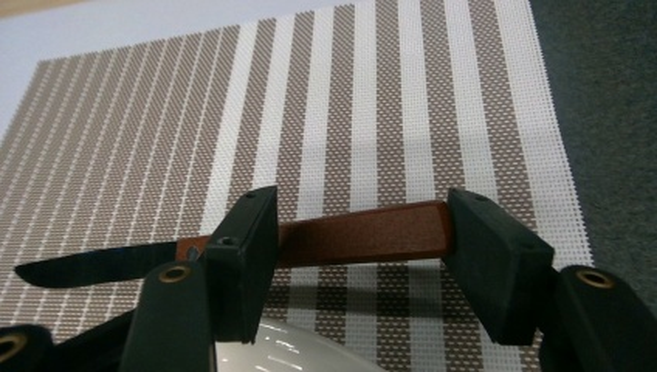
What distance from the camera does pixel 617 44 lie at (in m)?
0.804

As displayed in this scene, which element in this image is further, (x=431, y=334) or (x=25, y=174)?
(x=25, y=174)

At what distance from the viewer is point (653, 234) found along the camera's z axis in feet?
2.147

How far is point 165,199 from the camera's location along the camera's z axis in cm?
16.2

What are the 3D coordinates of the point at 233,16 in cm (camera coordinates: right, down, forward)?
(-5.7, -10.3, 20.3)

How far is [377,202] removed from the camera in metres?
0.138

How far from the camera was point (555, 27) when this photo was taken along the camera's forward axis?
33.79 inches

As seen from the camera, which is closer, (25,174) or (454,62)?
(454,62)

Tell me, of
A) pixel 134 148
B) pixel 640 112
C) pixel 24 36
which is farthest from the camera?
pixel 640 112

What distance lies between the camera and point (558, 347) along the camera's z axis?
0.206ft

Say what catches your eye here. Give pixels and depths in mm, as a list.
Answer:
- placemat [372,117]: 154 mm
- knife [364,236]: 91 mm

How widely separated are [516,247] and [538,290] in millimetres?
10

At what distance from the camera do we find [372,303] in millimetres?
124

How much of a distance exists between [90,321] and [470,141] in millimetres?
181

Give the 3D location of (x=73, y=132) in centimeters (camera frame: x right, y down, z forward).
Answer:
(-14.9, -3.1, 19.6)

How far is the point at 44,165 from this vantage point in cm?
19.1

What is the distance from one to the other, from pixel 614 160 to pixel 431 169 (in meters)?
0.806

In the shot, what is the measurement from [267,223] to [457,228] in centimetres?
4.9
